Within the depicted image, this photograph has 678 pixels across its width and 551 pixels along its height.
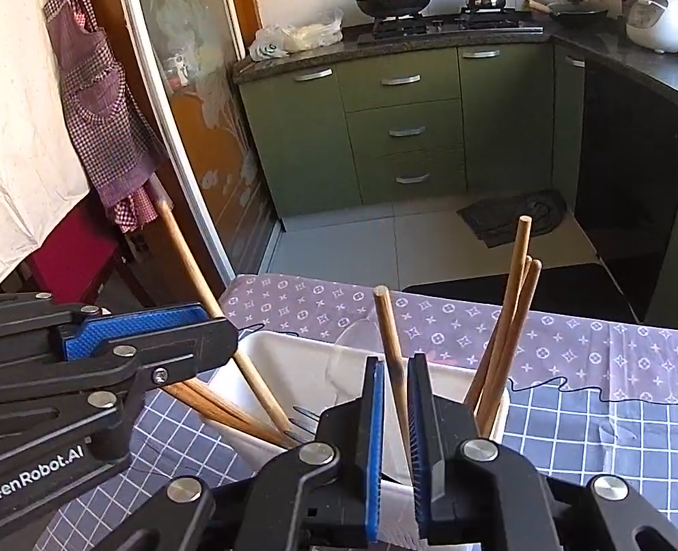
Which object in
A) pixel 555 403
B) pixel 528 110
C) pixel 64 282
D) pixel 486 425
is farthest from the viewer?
pixel 528 110

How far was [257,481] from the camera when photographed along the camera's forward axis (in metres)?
0.072

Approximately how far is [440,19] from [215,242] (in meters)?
1.355

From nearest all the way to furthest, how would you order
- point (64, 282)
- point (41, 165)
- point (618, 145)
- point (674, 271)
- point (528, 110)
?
point (674, 271) → point (41, 165) → point (618, 145) → point (64, 282) → point (528, 110)

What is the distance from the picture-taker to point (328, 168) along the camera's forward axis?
5.828ft

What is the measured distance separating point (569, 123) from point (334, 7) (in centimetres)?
122.9

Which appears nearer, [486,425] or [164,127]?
[486,425]

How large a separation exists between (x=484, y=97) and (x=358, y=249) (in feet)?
2.700

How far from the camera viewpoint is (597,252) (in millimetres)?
1366

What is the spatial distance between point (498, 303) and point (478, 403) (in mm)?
1294

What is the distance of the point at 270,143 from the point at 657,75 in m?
1.456

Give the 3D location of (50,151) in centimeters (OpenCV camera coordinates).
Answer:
(-82.6, -33.7, 94.5)

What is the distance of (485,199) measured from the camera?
1835mm

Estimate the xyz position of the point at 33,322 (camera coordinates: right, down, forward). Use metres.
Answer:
(-0.107, 0.016, 0.118)

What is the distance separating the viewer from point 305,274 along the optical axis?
1733mm

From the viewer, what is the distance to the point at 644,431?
0.262 metres

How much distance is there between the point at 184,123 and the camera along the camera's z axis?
3.952 ft

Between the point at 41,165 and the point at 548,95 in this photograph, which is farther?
the point at 548,95

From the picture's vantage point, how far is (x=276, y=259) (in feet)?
6.115

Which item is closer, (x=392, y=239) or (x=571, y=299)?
(x=571, y=299)

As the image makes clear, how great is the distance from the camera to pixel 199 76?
1.298 m

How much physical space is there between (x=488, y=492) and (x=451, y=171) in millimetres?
1800

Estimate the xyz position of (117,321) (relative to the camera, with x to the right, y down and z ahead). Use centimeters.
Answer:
(-7.9, 1.6, 13.4)
